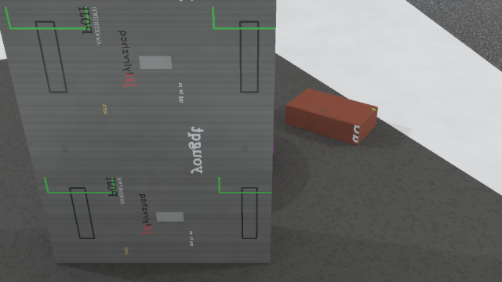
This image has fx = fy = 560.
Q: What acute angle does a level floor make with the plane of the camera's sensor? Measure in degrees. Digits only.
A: 59
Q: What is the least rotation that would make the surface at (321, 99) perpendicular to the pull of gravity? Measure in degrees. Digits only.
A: 0
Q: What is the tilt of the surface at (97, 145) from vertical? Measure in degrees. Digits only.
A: 0
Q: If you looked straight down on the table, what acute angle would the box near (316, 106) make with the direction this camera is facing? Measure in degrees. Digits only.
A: 57
